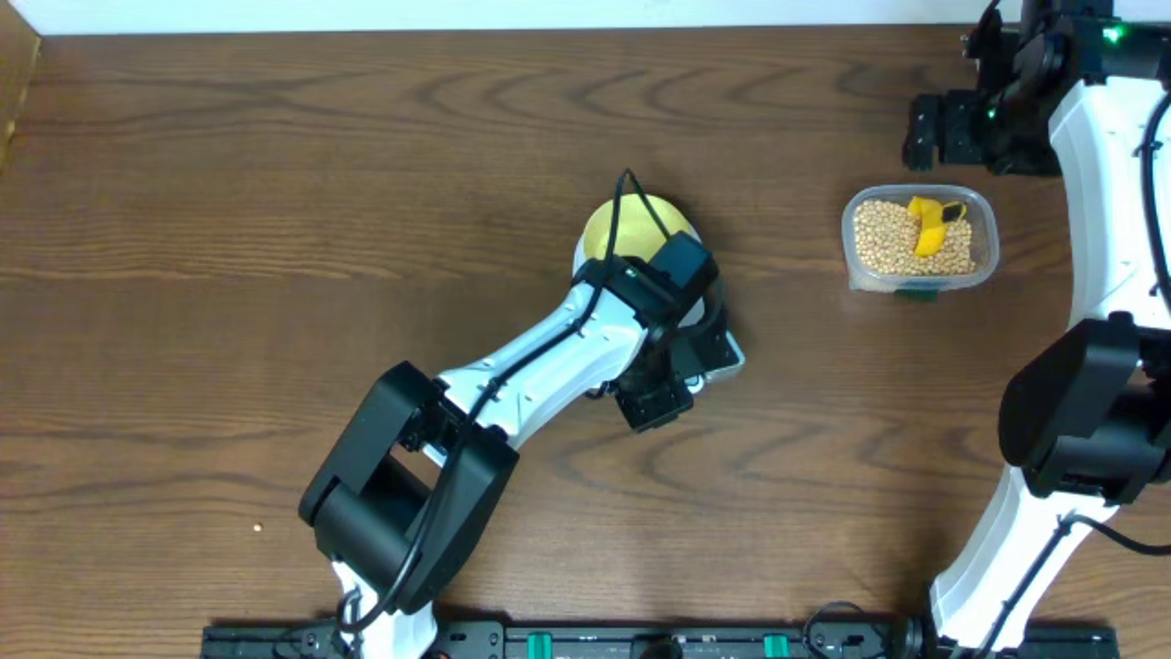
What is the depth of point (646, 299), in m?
0.626
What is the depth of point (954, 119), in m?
0.735
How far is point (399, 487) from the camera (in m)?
0.495
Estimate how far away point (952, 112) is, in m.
0.736
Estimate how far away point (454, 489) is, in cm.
45.9
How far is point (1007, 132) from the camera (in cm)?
68.1
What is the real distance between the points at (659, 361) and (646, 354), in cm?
8.9
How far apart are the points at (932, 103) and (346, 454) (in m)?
0.597
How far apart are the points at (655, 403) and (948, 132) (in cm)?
35.4
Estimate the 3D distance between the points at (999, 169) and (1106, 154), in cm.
22.7
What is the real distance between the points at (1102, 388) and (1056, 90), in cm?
22.1
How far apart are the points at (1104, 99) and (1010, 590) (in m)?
0.347
